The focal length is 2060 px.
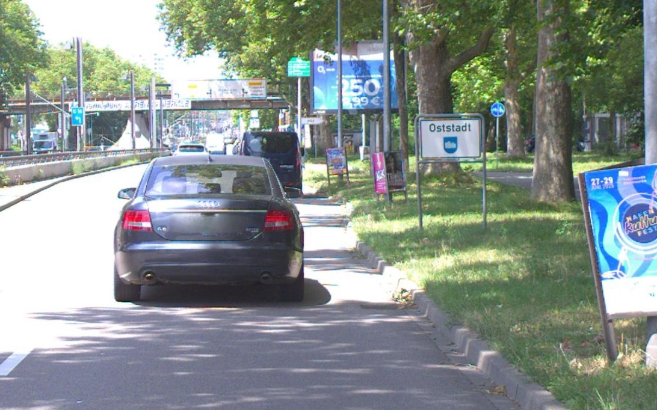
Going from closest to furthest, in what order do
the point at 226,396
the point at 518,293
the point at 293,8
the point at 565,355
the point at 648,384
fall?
1. the point at 648,384
2. the point at 226,396
3. the point at 565,355
4. the point at 518,293
5. the point at 293,8

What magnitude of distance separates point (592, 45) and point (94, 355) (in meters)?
18.3

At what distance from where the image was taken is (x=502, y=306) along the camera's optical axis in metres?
15.5

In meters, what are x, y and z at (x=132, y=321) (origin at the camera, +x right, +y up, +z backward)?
(-1.62, -0.96, -16.95)

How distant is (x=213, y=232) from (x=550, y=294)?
329cm

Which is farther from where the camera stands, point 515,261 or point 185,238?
point 515,261

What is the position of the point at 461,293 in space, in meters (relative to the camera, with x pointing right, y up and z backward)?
(1.15, -0.76, -17.89)

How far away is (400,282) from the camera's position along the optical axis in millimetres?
21857

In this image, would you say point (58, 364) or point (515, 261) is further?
point (515, 261)

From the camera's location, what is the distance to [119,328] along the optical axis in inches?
644

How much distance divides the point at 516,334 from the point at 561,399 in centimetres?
296

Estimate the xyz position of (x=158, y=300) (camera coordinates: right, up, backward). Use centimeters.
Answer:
(-157, -88, -1906)

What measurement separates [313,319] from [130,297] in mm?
2792

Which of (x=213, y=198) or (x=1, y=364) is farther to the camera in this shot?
(x=213, y=198)

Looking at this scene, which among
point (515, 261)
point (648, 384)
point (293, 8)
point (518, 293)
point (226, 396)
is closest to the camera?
point (648, 384)

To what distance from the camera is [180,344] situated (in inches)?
597

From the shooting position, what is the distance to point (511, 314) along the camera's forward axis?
15.4m

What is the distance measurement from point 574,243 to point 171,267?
21.1ft

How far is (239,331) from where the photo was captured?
16.2 meters

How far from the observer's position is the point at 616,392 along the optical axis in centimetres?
1088

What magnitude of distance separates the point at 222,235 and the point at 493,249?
19.2 feet

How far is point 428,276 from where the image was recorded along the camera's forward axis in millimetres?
21447

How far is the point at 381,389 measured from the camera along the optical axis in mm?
12493
